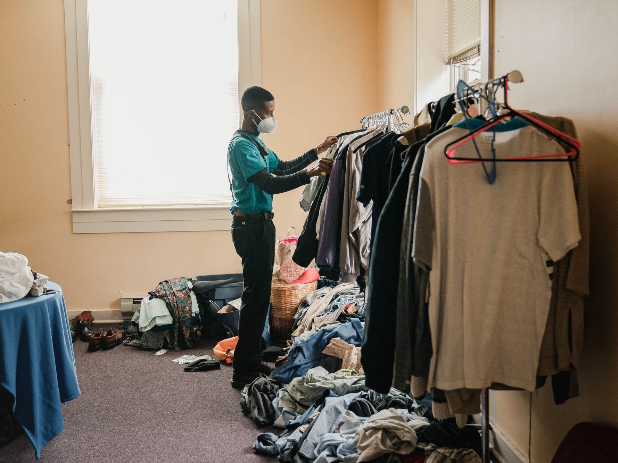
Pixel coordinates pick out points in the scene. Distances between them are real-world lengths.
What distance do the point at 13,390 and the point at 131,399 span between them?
801 mm

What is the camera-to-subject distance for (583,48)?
1.31m

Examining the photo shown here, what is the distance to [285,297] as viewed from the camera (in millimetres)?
3518

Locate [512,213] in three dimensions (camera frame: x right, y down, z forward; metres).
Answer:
(0.50, -0.04, 1.18)

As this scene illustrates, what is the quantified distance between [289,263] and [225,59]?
195 cm

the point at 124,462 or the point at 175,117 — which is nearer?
the point at 124,462

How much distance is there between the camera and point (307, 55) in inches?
167

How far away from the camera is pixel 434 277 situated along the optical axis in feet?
3.92

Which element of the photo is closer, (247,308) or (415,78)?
(247,308)

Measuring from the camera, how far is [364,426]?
182 centimetres

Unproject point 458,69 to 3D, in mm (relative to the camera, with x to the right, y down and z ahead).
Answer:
(960, -1040, 3075)

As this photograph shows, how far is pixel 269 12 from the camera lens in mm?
4164

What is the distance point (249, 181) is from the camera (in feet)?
8.48

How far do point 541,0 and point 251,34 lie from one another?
3084mm

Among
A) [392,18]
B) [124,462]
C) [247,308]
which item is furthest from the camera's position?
[392,18]

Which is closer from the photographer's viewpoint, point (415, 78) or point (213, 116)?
point (415, 78)

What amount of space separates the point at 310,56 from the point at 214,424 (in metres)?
3.17

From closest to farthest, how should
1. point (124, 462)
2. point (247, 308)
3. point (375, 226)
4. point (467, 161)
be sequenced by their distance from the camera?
point (467, 161) < point (375, 226) < point (124, 462) < point (247, 308)

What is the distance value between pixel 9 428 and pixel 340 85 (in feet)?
11.3

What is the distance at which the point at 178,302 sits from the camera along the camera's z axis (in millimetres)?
3686

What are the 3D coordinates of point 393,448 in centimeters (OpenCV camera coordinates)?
(30, 77, 170)

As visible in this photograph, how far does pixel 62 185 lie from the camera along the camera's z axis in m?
4.17

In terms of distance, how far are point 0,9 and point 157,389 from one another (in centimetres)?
350
